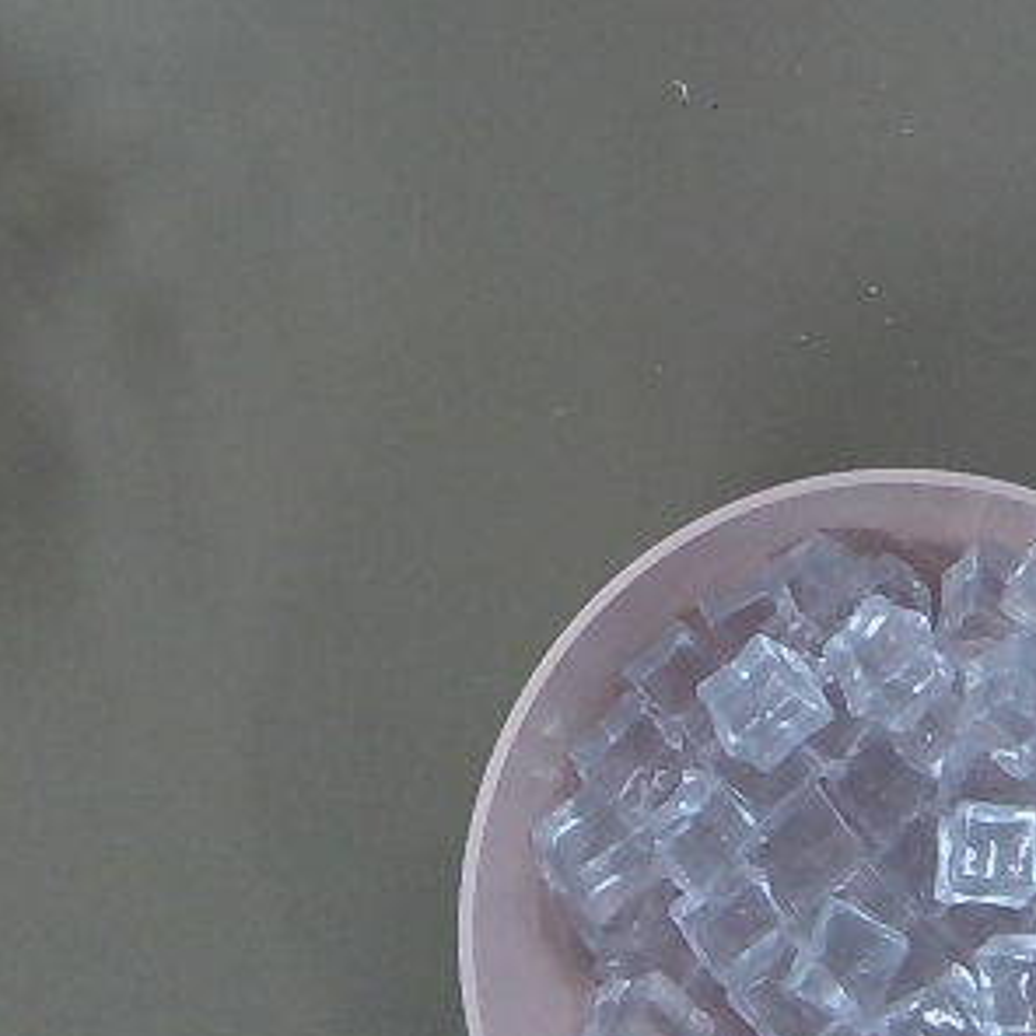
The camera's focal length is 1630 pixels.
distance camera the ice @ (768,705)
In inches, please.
15.6 in
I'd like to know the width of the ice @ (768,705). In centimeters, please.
2.9 cm
